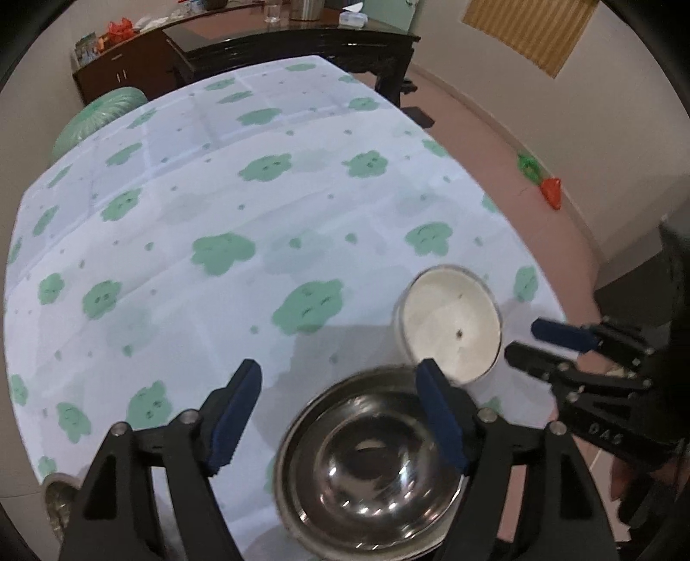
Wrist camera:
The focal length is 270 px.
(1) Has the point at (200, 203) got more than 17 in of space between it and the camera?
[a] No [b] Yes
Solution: [a]
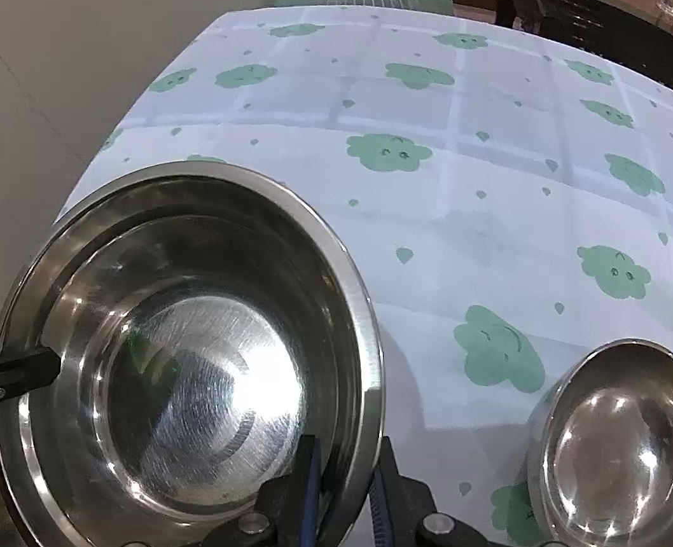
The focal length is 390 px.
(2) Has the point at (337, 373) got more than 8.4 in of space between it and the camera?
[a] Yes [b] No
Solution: [b]
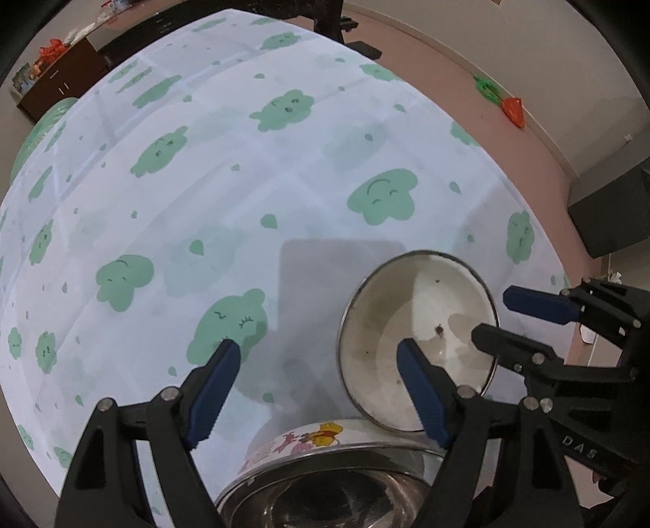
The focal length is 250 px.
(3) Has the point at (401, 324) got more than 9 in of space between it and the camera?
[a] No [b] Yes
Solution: [a]
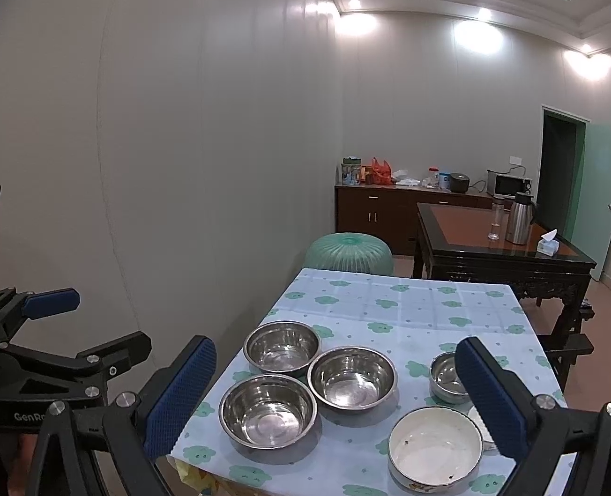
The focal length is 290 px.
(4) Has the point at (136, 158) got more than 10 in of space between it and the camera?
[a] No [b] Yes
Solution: [b]
